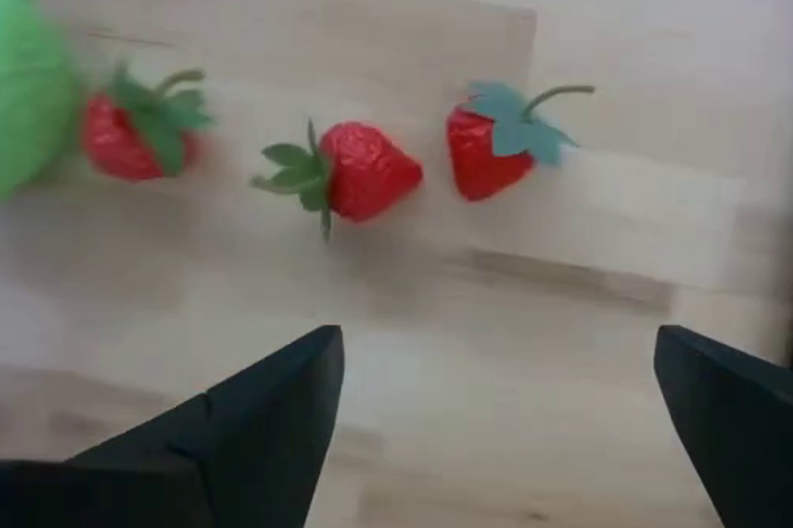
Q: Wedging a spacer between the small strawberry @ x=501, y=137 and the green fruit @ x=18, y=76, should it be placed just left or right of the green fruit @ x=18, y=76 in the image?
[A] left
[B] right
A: B
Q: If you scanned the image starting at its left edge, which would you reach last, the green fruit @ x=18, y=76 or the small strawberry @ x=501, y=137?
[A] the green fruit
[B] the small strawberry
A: B
